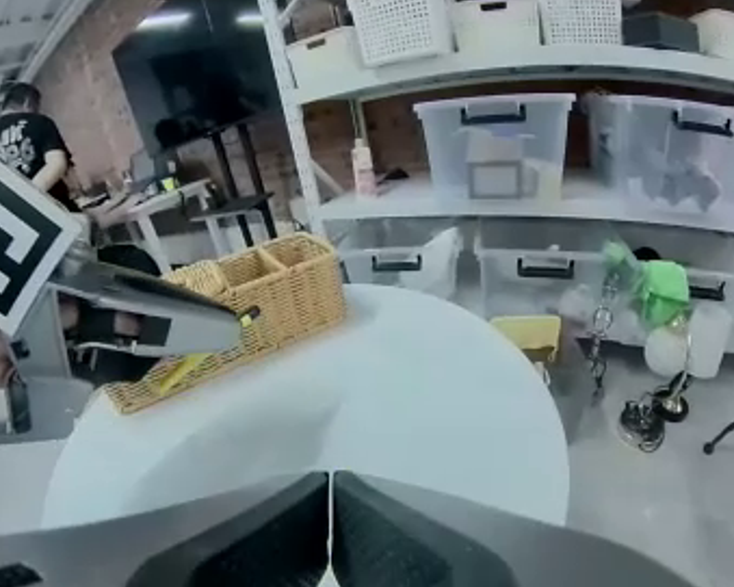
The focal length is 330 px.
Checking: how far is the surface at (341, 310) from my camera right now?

39.7 cm

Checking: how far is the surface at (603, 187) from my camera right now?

97.0 cm

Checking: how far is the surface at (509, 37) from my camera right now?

75.0 cm

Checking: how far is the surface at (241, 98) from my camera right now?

130.0 cm

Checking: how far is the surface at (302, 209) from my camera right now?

198.3 cm

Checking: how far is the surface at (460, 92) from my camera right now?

134.9 cm

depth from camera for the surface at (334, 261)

36.8 cm

